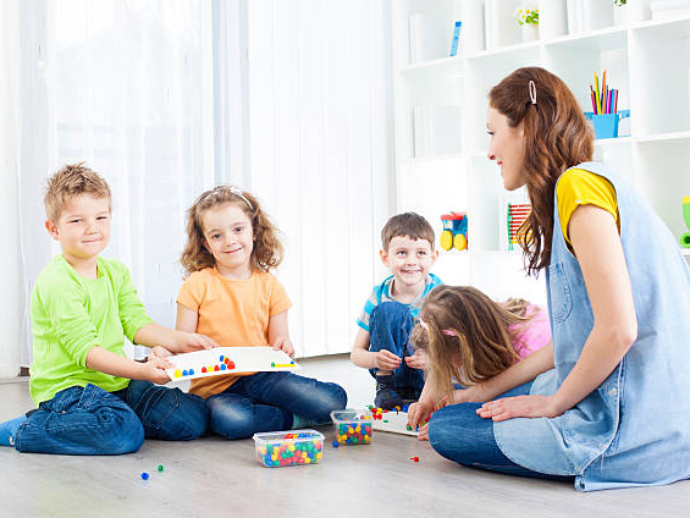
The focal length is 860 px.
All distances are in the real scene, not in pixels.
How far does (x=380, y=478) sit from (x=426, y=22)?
8.01 ft

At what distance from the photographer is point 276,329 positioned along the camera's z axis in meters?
2.31

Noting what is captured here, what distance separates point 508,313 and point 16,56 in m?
2.11

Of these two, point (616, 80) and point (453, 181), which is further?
point (453, 181)

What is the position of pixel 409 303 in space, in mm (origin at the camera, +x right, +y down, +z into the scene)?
(183, 126, 2419)

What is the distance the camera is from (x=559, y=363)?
153 cm

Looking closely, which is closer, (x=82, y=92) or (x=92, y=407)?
(x=92, y=407)

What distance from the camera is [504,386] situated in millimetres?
1771

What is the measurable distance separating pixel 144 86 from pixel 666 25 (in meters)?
1.90

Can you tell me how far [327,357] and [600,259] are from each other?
97.8 inches

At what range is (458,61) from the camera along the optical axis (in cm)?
344

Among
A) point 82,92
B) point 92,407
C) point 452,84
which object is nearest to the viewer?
point 92,407

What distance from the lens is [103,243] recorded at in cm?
212

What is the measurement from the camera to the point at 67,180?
2.10 m

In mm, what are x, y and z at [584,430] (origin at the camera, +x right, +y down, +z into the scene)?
(406, 291, 1450)

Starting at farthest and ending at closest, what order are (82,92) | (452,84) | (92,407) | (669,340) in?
(452,84)
(82,92)
(92,407)
(669,340)

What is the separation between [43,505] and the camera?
1.48 meters

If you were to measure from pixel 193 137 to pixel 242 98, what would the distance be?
0.29 meters

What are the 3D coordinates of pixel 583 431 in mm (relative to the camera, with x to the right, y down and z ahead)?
(404, 293, 1450)

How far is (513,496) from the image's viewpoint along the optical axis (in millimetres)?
1455

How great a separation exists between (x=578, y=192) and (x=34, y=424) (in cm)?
128

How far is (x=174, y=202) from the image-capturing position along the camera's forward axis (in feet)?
11.0

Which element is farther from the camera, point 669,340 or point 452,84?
point 452,84
